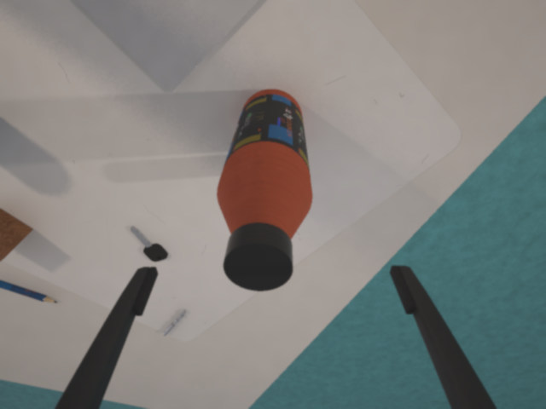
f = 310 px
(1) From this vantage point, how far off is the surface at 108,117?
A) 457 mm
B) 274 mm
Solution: B
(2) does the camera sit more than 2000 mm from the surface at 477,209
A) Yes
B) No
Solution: B
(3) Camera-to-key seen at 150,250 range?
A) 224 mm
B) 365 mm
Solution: B
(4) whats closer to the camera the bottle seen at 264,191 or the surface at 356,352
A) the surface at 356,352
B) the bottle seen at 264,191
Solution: B
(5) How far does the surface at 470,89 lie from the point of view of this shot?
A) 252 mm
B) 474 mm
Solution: A
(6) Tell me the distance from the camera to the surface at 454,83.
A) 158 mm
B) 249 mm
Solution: B
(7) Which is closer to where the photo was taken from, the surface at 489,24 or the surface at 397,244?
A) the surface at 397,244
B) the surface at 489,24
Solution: B
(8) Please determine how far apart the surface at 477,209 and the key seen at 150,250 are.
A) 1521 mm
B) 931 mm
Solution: A
